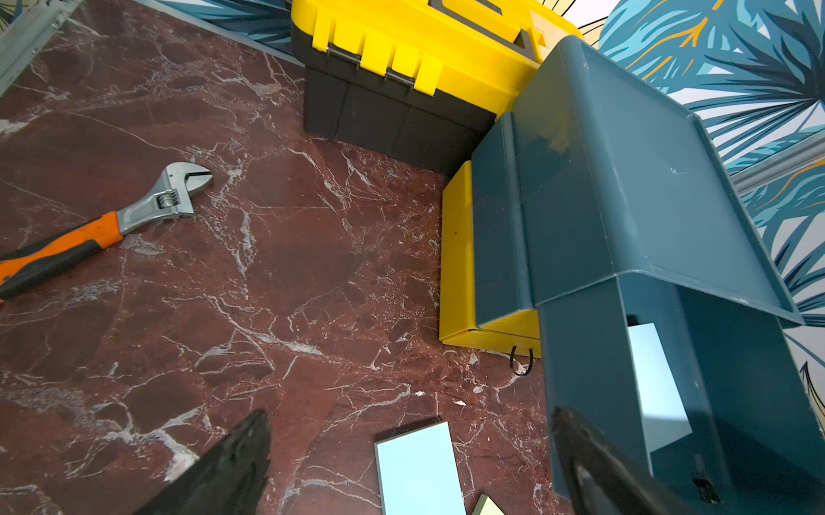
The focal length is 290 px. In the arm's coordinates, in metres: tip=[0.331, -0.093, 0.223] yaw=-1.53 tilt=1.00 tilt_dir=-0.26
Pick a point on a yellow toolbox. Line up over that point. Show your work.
Yellow toolbox: at (508, 337)
Spot straight below the gripper: (315, 415)
Error right in the picture ≈ 0.169 m
Error up in the picture ≈ 0.066 m
Picture right, in the arm's axes = (cos(yaw), sin(yaw)) = (cos(-1.53), sin(-1.53)) = (0.041, -0.999)
Picture up, in the arm's axes = (-sin(yaw), cos(yaw)) = (0.999, 0.041)
Move = error right * picture right + error up * picture up = 0.169 * (0.041, -0.999) + 0.066 * (0.999, 0.041) = (0.073, -0.166) m
Target = tip + move = (0.331, -0.093) + (0.073, -0.166) = (0.404, -0.259) m
Length of the move = sqrt(0.073^2 + (-0.166)^2) = 0.181 m
Lined up to begin with (within 0.02 m)? 0.181 >= 0.02, so no
